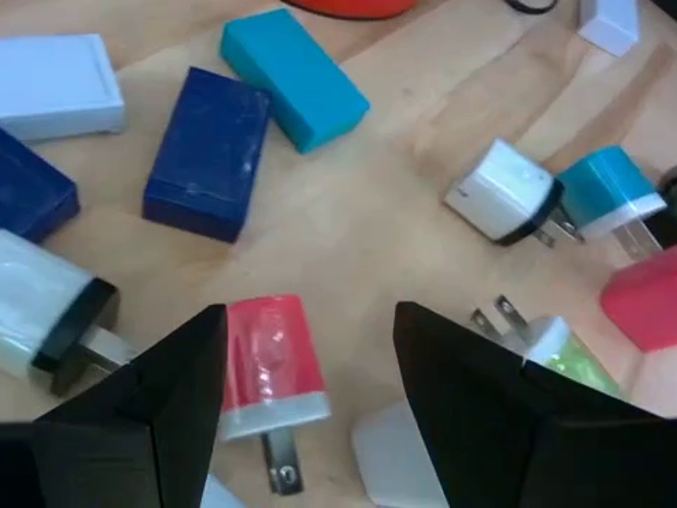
1. Distance the end effector must still advance to draw even with the white block @ 28,83? [m]
0.064 metres.
2. Report the horizontal and vertical correction that brings the gripper in line with the teal block @ 275,57. [m]
0.013 metres left, 0.064 metres up.
3. Let me know the depth of the teal block @ 275,57. [m]
0.189 metres.
4. What forward advance puts the fingertips level with the red plug-in charger cube @ 667,295? [m]
0.066 metres.
5. For the red plug-in charger cube @ 667,295, what's the left/right correction for the gripper? [m]
0.142 metres right.
6. Tell me the sideways offset of the white block @ 28,83 relative to the end effector. [m]
0.093 metres left.
